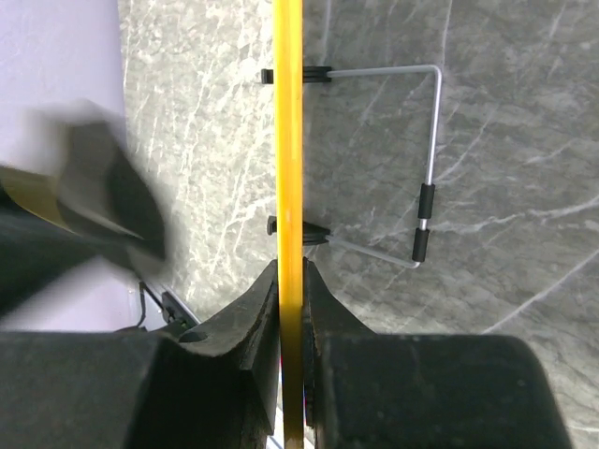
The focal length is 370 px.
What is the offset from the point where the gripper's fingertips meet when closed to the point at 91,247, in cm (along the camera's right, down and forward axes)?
(-7.1, -1.0, -2.0)

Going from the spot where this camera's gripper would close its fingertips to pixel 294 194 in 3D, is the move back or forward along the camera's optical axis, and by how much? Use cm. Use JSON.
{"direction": "back", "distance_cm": 6.0}

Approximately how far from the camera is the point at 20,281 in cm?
12.3

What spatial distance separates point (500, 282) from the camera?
0.256m

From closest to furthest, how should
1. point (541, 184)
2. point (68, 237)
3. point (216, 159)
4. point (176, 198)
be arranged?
point (68, 237), point (541, 184), point (216, 159), point (176, 198)

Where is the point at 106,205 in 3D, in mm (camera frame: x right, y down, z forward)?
(-69, -6, 126)

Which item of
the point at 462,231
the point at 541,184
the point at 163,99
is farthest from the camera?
the point at 163,99

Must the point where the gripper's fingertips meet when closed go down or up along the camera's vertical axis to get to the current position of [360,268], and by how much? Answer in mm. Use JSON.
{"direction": "down", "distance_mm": 25}

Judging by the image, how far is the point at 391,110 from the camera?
11.29 inches

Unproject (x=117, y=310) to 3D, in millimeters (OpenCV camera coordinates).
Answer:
(-466, 215, 897)

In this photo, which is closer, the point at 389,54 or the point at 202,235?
the point at 389,54

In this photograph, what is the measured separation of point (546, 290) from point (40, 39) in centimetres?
74.2

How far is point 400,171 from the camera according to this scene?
0.961 feet

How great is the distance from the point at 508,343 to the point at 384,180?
279 mm

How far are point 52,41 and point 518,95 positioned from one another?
0.679 meters

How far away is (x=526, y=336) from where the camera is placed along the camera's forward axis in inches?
9.89

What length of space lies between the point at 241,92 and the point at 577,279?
1.172 ft

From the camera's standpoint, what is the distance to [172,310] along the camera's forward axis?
678mm

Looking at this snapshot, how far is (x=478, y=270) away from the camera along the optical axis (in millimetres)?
265

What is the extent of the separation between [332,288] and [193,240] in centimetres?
29.4

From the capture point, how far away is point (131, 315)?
3.036 feet

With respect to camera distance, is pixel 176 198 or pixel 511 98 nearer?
pixel 511 98

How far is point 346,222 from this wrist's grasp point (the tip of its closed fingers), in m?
0.202

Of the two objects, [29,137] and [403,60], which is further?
[29,137]

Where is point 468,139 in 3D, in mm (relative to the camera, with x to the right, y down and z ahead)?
(111, -57, 250)

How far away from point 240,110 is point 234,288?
0.246 m

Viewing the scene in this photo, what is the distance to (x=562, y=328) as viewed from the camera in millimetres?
234
